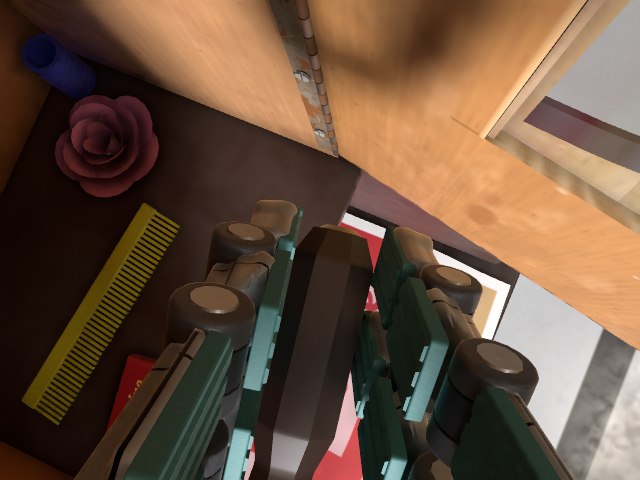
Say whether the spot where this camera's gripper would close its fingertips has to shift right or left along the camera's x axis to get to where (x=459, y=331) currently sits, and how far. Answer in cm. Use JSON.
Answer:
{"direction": "right", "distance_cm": 2.6}

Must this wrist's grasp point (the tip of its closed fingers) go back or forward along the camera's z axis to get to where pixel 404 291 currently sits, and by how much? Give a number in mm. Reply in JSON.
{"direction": "back", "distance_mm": 23}

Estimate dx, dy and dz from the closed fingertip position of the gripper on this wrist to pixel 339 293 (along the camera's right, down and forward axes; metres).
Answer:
(0.004, -0.006, 0.011)

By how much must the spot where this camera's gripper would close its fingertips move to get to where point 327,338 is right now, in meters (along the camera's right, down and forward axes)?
(0.000, 0.006, 0.010)

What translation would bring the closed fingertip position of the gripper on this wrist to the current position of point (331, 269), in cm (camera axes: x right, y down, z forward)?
(0.1, -1.3, 1.1)

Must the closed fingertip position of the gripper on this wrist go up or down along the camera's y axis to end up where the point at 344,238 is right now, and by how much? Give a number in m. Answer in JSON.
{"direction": "up", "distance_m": 0.022}

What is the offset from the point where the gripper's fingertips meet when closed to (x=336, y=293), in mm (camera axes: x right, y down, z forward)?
(3, -6, 11)

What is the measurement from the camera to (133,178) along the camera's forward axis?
1.287 feet

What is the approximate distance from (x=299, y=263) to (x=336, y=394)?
4.0 cm

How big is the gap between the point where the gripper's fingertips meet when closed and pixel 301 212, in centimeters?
3.1

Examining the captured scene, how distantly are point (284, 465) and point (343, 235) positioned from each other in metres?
0.068

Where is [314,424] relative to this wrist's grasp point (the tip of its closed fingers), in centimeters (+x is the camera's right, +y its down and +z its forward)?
(-0.3, 3.1, 0.9)

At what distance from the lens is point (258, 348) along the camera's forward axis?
10.2cm

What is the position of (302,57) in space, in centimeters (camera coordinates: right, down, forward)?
(-0.7, -7.8, 23.4)

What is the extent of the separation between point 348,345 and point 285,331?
19 millimetres

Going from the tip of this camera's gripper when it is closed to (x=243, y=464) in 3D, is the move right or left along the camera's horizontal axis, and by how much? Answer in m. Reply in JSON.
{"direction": "left", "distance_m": 0.018}

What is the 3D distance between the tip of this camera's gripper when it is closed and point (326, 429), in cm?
3.5

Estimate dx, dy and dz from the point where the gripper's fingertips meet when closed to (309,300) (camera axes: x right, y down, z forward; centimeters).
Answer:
(-0.5, -0.4, 1.1)

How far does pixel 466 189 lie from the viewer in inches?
10.66

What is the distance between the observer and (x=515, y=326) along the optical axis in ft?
3.013
